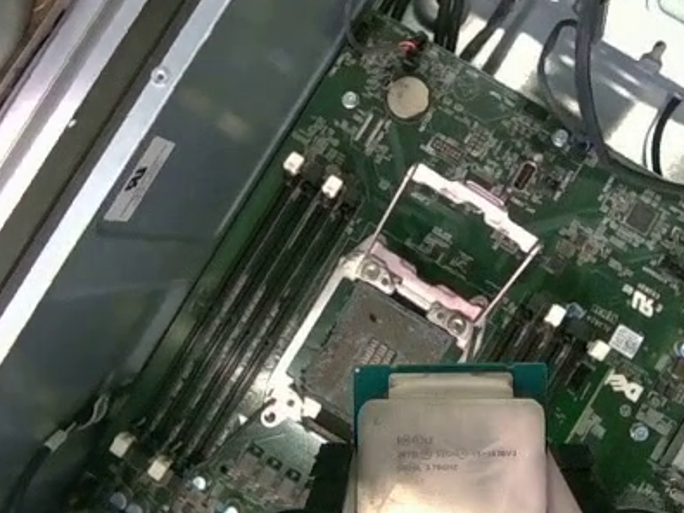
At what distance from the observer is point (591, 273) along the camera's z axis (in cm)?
31.0

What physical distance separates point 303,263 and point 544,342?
0.384ft

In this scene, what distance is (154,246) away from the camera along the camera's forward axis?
0.264m

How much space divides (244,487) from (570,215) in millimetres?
197

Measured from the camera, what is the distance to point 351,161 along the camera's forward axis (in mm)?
324

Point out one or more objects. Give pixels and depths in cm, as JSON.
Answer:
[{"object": "cpu cover", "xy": [491, 216], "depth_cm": 26.9}]

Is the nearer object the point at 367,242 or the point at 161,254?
the point at 161,254

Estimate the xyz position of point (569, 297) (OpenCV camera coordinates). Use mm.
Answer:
(105, 19, 312)

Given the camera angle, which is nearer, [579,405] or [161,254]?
[161,254]

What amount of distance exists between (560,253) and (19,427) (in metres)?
0.229

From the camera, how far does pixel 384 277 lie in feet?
1.042

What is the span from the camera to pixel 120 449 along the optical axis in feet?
1.045

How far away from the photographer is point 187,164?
0.248m

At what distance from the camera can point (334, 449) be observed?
154 mm

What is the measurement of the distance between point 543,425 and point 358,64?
0.217m

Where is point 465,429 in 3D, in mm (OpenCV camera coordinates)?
(28, 39, 157)

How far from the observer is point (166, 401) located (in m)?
0.333

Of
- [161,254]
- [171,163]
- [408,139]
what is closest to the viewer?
[171,163]
